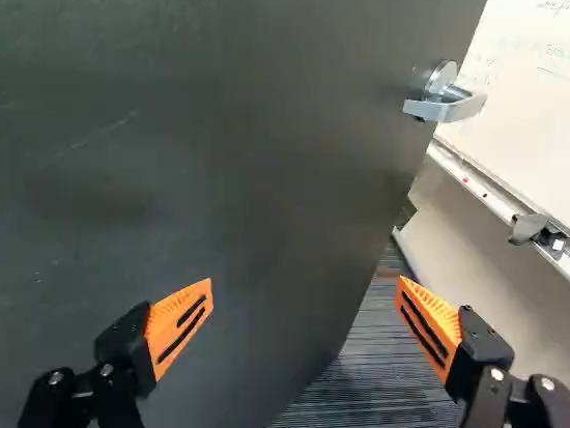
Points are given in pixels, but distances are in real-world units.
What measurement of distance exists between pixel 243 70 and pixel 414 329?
21.8cm

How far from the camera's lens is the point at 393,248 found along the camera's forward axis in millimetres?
1543

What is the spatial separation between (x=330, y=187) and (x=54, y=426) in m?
0.312

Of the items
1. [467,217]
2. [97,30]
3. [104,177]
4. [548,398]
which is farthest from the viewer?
[467,217]

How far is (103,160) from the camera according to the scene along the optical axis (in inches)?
6.46

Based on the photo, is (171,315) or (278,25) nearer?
(171,315)

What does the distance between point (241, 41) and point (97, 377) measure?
8.31 inches

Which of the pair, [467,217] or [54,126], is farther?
[467,217]

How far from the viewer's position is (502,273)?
0.880 metres

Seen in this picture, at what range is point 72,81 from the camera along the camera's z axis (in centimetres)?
13.9

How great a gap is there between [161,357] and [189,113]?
156 mm

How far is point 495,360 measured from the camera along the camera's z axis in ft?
0.331

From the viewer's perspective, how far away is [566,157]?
0.603 metres

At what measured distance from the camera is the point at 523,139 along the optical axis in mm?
722

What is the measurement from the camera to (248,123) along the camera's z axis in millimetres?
216

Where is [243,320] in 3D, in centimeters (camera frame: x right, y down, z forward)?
(-6.4, 16.3, 37.1)

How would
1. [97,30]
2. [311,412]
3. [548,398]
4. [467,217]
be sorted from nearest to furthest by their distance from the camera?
[548,398]
[97,30]
[311,412]
[467,217]

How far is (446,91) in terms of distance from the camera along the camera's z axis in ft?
1.150

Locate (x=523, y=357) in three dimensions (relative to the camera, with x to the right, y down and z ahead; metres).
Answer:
(0.822, 0.491, 0.759)

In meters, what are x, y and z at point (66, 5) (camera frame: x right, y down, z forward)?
(-0.107, -0.103, 0.126)

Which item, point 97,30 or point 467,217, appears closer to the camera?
point 97,30

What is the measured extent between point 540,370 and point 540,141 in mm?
722

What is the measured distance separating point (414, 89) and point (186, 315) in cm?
38.6
